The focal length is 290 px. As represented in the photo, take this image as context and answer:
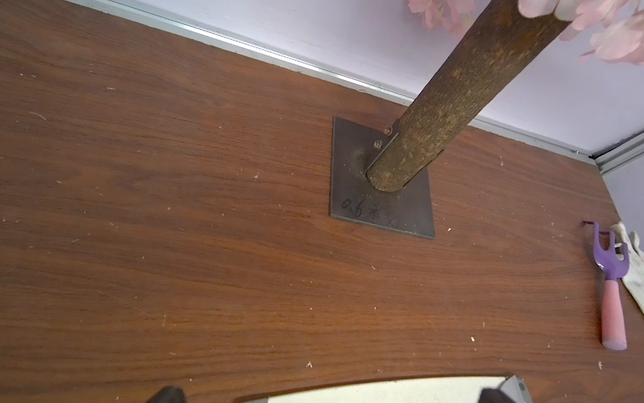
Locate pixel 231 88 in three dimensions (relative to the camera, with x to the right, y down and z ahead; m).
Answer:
(-0.109, -0.126, 0.371)

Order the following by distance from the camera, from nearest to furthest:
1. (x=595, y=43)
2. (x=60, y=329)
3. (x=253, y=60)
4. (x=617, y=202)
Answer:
(x=595, y=43), (x=60, y=329), (x=253, y=60), (x=617, y=202)

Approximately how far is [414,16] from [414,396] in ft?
1.40

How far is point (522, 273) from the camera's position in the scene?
0.40 metres

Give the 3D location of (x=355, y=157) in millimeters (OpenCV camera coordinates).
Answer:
(43, -51, 383)

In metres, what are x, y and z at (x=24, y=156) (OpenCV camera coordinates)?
(-0.255, -0.035, 0.265)

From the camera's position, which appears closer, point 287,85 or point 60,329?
point 60,329

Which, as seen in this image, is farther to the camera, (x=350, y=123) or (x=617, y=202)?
(x=617, y=202)

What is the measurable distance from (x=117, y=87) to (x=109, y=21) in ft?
0.30

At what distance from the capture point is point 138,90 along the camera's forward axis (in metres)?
0.33

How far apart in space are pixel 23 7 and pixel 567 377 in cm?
73.4

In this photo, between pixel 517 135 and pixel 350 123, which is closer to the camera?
pixel 350 123

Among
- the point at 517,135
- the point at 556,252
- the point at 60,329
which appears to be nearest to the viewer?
the point at 60,329

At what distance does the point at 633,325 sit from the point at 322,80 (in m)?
0.59

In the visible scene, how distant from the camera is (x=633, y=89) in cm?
52.5

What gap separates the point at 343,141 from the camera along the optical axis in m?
0.39

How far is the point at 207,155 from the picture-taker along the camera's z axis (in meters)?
0.32

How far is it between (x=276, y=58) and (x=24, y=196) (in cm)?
30.7

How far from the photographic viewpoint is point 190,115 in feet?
1.10

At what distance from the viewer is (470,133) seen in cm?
49.7

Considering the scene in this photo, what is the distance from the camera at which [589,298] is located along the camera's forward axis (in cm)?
42.5

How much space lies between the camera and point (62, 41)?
1.072 feet

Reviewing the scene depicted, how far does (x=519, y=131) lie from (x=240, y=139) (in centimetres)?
52.6
